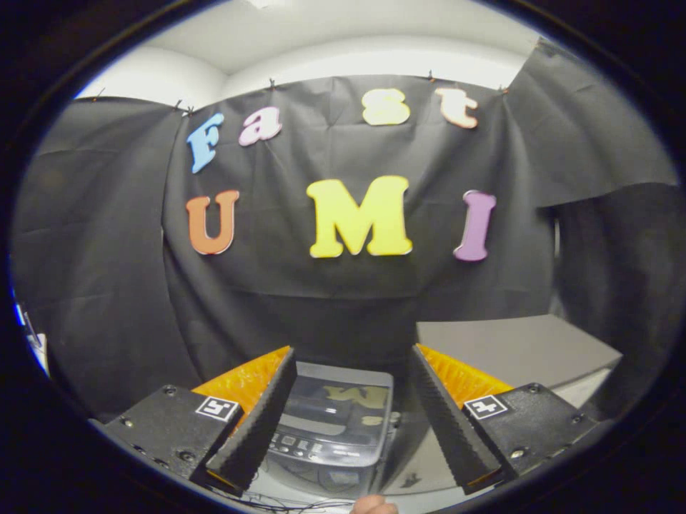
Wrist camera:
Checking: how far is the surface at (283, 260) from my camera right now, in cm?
85.5 cm
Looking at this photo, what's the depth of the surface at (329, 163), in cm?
80.2 cm
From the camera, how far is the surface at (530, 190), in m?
0.642 m
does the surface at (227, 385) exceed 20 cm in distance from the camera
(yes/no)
No
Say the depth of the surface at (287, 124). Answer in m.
0.838 m
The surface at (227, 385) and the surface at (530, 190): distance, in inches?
41.1 in
